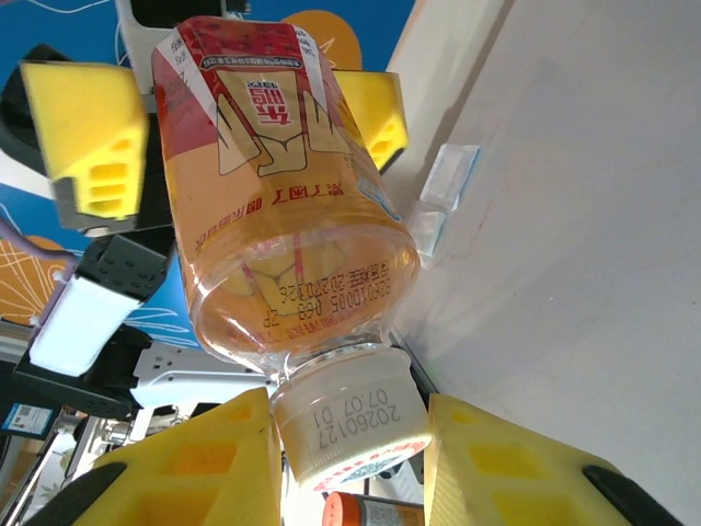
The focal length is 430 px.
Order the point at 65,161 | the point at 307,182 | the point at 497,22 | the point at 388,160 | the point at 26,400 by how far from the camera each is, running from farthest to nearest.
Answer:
the point at 26,400 → the point at 497,22 → the point at 388,160 → the point at 65,161 → the point at 307,182

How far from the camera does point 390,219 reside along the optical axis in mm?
96

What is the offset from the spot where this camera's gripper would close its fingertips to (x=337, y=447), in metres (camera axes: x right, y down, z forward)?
(-0.003, 0.001, -0.013)

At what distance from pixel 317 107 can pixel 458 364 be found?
437 millimetres

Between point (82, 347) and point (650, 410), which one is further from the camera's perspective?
point (82, 347)

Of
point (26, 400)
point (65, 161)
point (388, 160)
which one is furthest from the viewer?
point (26, 400)

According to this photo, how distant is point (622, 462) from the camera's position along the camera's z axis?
11.62 inches

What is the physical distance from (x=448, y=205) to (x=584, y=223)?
246 millimetres

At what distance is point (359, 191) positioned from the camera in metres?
0.096

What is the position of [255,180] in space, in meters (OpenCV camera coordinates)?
(-0.020, -0.017, 0.091)

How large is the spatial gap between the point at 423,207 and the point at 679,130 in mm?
382

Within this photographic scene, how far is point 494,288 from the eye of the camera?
1.565 feet

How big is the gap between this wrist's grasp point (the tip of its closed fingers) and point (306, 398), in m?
0.014

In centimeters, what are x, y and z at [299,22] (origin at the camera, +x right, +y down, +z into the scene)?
(-7.4, -36.4, 64.6)

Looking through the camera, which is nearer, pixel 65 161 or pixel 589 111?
pixel 65 161

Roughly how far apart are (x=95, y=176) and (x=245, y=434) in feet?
0.341

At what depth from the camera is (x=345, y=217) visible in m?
0.089

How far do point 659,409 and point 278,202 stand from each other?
317 mm

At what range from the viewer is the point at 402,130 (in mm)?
174

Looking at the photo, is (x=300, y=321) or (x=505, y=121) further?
(x=505, y=121)

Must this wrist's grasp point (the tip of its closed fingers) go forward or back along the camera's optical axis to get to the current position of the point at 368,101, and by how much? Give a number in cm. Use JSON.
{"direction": "forward", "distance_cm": 7.6}

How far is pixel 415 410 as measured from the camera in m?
0.085

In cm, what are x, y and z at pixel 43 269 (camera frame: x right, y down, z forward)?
(-48.9, 1.0, 68.3)

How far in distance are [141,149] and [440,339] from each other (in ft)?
1.532

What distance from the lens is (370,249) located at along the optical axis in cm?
9.3

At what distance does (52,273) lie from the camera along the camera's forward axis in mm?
688

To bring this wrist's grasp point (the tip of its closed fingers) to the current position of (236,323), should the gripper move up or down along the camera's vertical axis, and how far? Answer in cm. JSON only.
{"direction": "up", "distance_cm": 2.1}
